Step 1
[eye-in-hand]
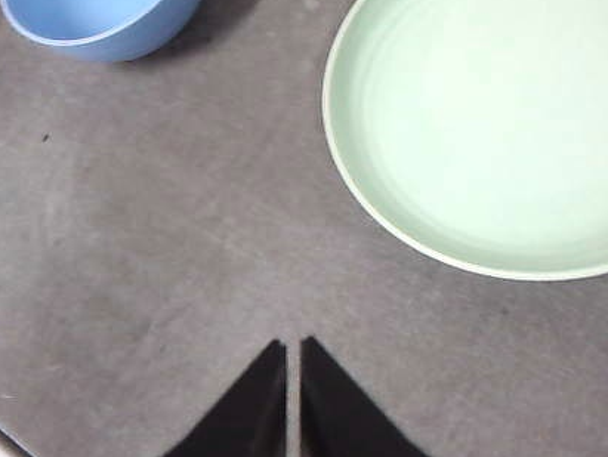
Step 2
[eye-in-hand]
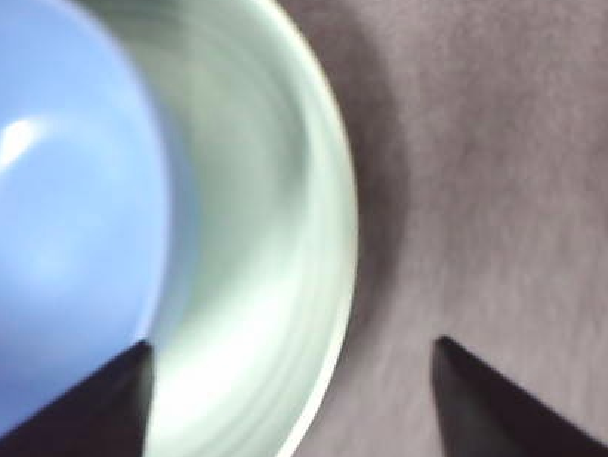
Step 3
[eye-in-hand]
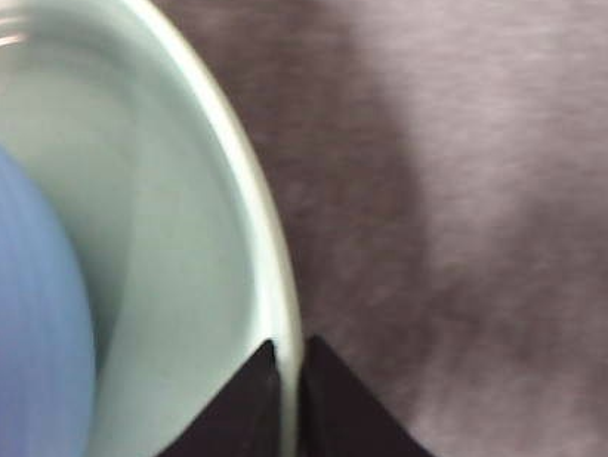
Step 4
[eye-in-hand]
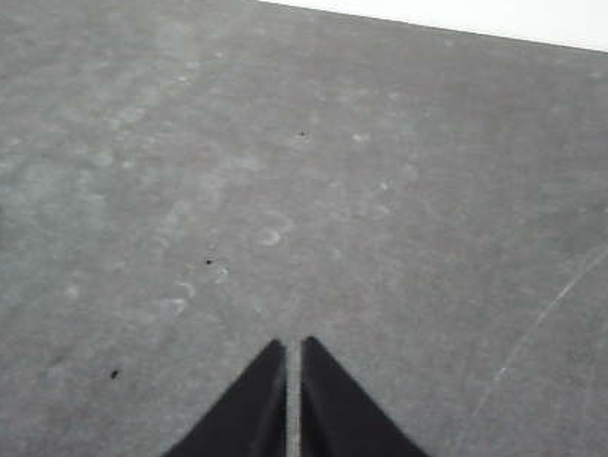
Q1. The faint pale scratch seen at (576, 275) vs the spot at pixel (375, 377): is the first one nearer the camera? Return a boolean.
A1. false

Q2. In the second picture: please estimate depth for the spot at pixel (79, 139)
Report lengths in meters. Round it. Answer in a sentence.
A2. The spot at pixel (79, 139) appears at a camera distance of 0.23 meters.

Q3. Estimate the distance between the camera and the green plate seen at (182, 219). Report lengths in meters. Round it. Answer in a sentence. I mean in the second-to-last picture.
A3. The depth at the green plate seen at (182, 219) is 0.16 meters.

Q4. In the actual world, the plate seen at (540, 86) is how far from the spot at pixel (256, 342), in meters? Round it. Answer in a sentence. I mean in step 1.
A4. The estimated distance from the spot at pixel (256, 342) to the plate seen at (540, 86) is 0.19 meters.

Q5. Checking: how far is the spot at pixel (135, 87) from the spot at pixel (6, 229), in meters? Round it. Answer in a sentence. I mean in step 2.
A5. The 3D distance between the spot at pixel (135, 87) and the spot at pixel (6, 229) comes to 0.09 meters.

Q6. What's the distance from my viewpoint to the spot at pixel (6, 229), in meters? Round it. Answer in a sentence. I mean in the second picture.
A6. Measured from the camera, the spot at pixel (6, 229) is 0.24 meters away.

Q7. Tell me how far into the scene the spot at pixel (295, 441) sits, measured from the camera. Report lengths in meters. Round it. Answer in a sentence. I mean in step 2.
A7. Relative to the camera, the spot at pixel (295, 441) sits at a depth of 0.18 meters.

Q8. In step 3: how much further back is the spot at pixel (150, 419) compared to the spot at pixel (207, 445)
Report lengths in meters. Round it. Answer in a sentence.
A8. Subtracting the depth of the spot at pixel (207, 445) from that of the spot at pixel (150, 419) gives 0.08 meters.

